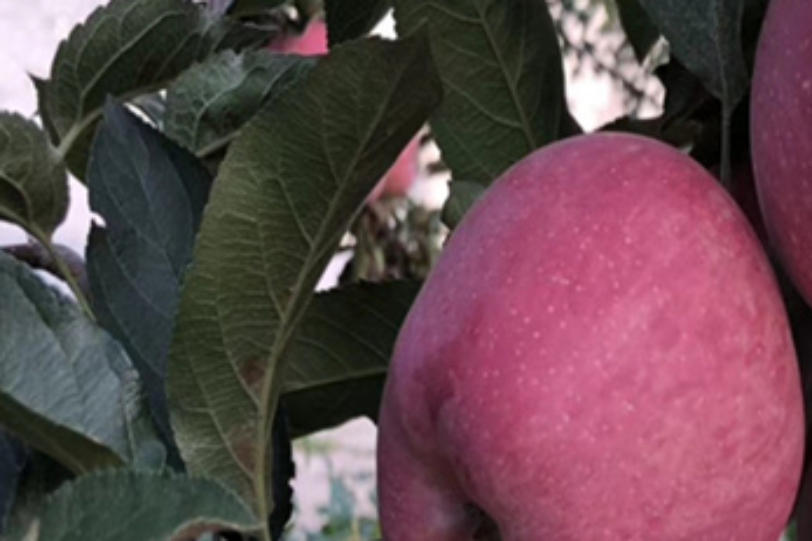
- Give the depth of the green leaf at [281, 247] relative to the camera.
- 15.8 inches.
